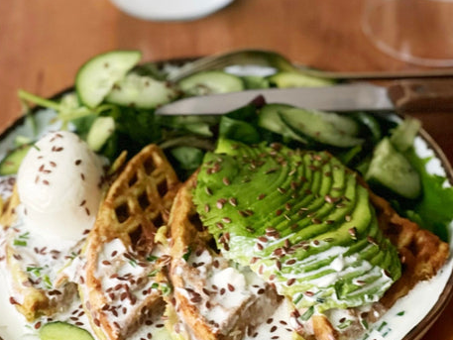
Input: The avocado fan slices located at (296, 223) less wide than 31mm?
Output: no
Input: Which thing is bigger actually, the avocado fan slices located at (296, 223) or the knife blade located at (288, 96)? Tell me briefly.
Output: Going with the knife blade.
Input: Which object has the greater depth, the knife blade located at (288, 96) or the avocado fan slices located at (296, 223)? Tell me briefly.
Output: the knife blade
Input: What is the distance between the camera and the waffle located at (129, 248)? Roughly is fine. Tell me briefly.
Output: 616mm.
